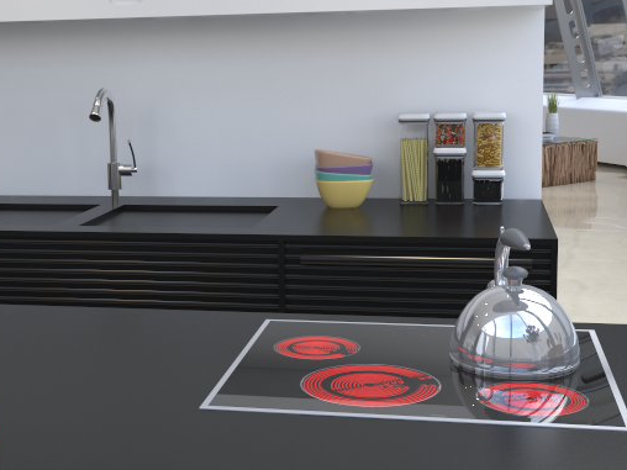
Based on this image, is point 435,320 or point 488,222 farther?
point 488,222

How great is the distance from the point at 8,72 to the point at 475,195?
1.83m

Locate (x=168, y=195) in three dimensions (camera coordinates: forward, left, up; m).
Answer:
(4.14, 0.55, 0.15)

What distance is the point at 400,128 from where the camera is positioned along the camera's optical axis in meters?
3.81

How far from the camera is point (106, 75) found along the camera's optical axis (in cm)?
409

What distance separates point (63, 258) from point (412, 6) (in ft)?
4.53

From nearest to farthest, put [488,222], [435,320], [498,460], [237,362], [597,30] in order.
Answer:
[498,460]
[237,362]
[435,320]
[488,222]
[597,30]

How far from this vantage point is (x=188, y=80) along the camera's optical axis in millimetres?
4050

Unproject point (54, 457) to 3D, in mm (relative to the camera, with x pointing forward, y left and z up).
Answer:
(1497, 357, -307)

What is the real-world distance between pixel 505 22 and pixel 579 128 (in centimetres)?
920

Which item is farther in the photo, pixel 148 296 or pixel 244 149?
pixel 244 149

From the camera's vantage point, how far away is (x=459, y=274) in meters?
3.22

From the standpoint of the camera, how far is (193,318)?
2.26 m

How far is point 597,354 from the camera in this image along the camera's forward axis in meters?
1.99

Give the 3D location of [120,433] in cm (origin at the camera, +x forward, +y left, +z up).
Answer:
(159, 28, -29)

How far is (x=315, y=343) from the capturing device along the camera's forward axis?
6.77 feet

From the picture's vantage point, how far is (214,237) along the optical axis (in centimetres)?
329

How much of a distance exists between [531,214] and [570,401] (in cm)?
192

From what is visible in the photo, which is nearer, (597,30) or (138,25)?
(138,25)

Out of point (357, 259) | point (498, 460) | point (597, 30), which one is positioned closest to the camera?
point (498, 460)

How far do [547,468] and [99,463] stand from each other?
0.59 meters

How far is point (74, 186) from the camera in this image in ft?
13.7

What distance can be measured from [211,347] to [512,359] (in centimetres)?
55
